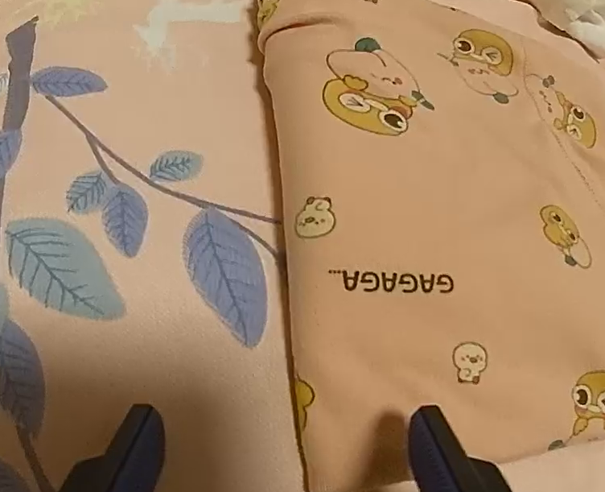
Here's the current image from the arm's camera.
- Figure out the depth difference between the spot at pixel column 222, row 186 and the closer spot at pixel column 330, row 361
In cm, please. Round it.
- By about 3 centimeters.
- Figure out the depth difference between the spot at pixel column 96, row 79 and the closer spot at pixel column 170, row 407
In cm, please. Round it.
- By about 6 centimeters.
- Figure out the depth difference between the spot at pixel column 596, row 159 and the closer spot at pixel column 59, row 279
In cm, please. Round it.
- By about 8 centimeters.
